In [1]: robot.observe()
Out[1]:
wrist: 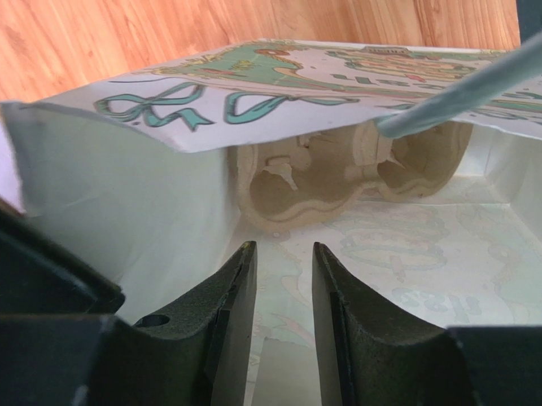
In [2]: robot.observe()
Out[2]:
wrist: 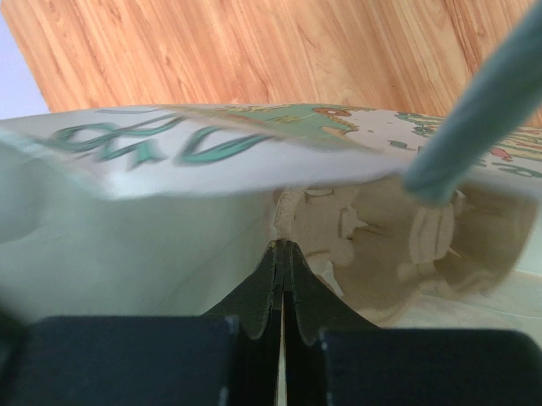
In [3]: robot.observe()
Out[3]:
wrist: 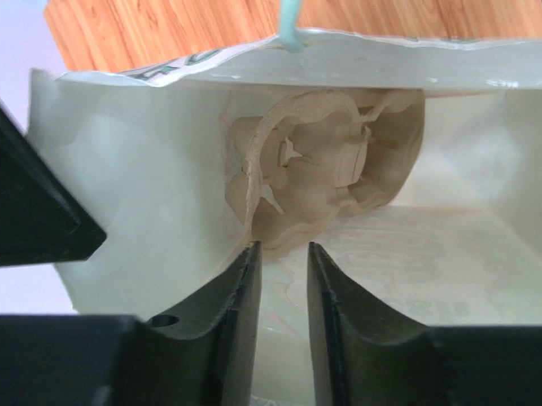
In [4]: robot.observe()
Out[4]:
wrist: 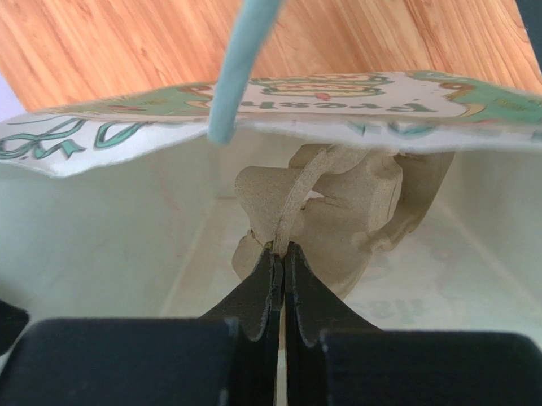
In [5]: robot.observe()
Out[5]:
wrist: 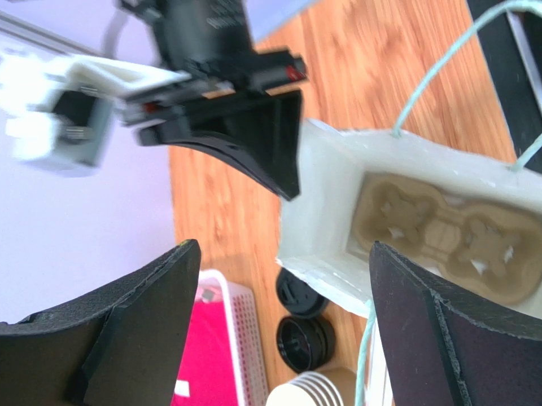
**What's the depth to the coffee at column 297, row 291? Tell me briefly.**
Around 510 millimetres.

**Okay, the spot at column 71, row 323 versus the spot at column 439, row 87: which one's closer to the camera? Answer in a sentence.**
I'd say the spot at column 71, row 323.

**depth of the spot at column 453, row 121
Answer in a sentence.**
It's roughly 493 millimetres from the lens.

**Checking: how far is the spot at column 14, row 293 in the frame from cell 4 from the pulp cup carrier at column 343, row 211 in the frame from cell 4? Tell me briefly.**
Roughly 119 millimetres.

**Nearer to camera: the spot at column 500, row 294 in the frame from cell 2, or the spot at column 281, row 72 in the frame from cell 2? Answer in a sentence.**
The closer one is the spot at column 500, row 294 in the frame from cell 2.

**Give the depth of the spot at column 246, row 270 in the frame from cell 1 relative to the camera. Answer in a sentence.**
The spot at column 246, row 270 in the frame from cell 1 sits about 112 millimetres away.

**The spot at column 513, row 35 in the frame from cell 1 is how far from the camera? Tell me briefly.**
Estimated at 276 millimetres.

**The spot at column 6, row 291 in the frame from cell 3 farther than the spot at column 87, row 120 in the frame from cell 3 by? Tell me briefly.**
447 millimetres, approximately.

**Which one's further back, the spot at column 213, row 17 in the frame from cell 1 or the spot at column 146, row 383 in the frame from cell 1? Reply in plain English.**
Probably the spot at column 213, row 17 in the frame from cell 1.

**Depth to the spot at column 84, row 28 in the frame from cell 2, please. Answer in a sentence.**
That's 528 millimetres.

